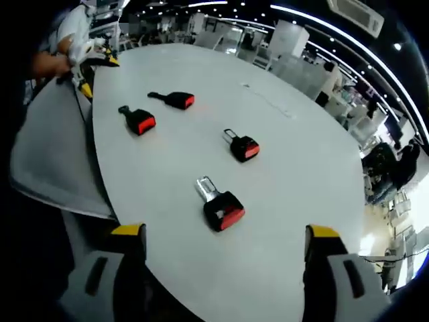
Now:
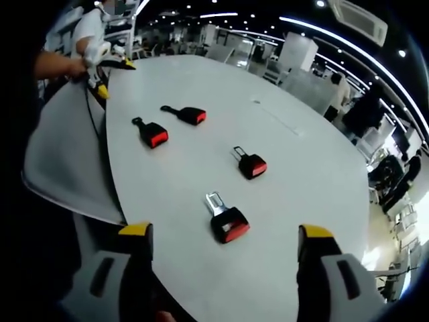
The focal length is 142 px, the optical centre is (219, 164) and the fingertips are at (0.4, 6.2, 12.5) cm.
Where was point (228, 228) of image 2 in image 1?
[222, 214]
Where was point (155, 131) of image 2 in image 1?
[142, 117]
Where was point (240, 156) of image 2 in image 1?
[231, 139]
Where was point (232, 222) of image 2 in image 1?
[226, 208]
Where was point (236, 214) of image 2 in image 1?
[230, 199]
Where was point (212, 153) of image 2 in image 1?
[202, 137]
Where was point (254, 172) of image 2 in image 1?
[246, 154]
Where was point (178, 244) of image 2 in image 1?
[170, 236]
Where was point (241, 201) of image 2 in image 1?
[234, 184]
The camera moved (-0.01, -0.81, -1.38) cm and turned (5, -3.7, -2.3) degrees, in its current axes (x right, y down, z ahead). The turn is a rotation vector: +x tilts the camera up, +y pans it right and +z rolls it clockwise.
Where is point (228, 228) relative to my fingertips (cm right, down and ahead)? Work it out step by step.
Same point in image 1: (222, 214)
Lens distortion: small
Corrected for the turn = (222, 214) rotated by (-5, 3.7, 2.3) degrees = (229, 229)
Shift in x = 229 − 228 = 1 px, too small to triangulate
Depth by eye ≈ 19.5 cm
Right of the camera ≈ 1.3 cm
Down from the camera ≈ 9.4 cm
From the fingertips = (right, down, depth) − fingertips = (1.3, 9.4, 19.5) − (0.4, 6.2, 12.5) = (0.9, 3.2, 7.0) cm
Between the fingers? no
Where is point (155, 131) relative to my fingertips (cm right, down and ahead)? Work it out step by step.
Same point in image 1: (142, 117)
Lens distortion: too large to triangulate
Depth by eye ≈ 29.2 cm
Right of the camera ≈ -14.6 cm
Down from the camera ≈ -7.6 cm
From the fingertips = (right, down, depth) − fingertips = (-14.6, -7.6, 29.2) − (0.4, 6.2, 12.5) = (-15.0, -13.8, 16.7) cm
Between the fingers? no
